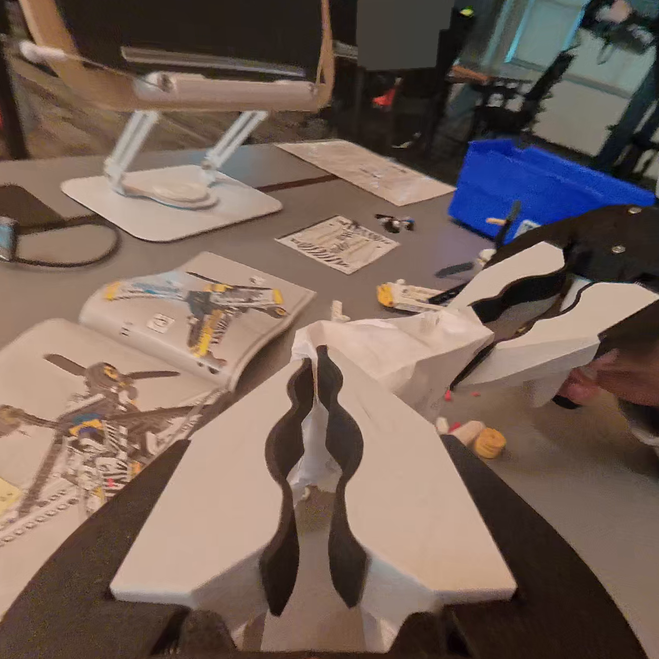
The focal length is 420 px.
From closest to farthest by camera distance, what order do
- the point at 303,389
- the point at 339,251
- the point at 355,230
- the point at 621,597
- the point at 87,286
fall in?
the point at 303,389 → the point at 621,597 → the point at 87,286 → the point at 339,251 → the point at 355,230

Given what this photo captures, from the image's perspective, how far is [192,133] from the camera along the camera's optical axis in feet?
10.818

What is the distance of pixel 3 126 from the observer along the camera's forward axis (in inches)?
67.75

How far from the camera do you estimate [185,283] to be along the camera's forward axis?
0.396 m

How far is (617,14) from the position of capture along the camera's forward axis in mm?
1703

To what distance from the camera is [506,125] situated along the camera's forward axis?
448.9cm

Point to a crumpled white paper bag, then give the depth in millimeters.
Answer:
(388, 357), 155 millimeters

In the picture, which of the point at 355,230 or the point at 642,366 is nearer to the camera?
the point at 642,366

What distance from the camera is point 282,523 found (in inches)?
2.76

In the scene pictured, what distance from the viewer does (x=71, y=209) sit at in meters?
0.470

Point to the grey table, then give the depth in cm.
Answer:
(580, 483), 30.4 cm

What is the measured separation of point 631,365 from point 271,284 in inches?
12.03

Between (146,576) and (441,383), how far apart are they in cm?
13.7

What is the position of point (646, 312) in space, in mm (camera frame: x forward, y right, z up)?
(197, 140, 5)

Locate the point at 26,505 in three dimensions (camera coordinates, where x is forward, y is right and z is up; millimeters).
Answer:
(190, -147, -86)

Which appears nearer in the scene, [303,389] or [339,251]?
[303,389]

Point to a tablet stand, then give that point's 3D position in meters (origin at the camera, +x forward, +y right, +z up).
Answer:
(169, 203), at (0.520, -0.189, 0.139)

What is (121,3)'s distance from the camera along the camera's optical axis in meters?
0.353

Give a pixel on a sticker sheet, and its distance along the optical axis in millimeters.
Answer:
(336, 242), 558 millimeters

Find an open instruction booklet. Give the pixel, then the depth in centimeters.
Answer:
(32, 439), 21.6 centimeters

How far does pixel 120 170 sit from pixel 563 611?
0.545 metres

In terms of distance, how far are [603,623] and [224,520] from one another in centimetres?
6.0
